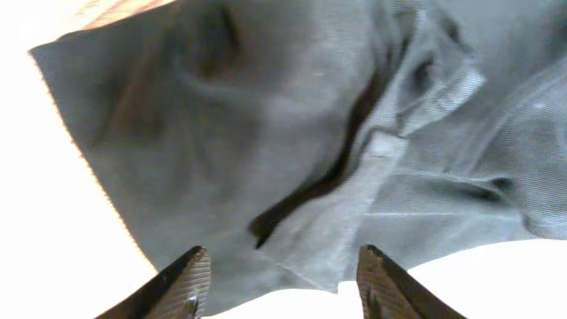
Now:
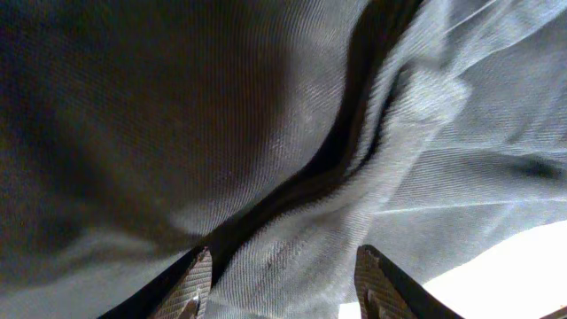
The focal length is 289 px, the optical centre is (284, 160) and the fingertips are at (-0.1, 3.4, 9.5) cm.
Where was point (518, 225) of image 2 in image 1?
[480, 237]
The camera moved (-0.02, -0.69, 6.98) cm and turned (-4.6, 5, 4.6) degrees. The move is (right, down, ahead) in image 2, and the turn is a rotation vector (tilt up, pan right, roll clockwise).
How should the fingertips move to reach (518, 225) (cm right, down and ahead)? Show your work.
In image 1: (480, 237)
Lens distortion: small
Corrected for the turn = (480, 237) rotated by (4.6, -5, -4.6) degrees = (447, 195)
Parallax in x = 447 - 518 = -71 px
Pixels from centre = 447 - 284 = 163 px
Depth = (focal length * move right - pixels from centre * move ahead) / parallax = (289 * (-0.02) - 163 * 6.98) / (-71) = (-5.78 - 1137.74) / (-71) = -1143.52 / (-71) = 16.1 cm
Right of the camera: about 13.2 cm
Down from the camera: about 3.7 cm
Offset = (right, down, depth) - fingertips = (13.2, 3.7, 16.1) - (-0.1, 3.4, 9.5) = (13.3, 0.3, 6.6) cm
Would closing now pinch that exact spot? no
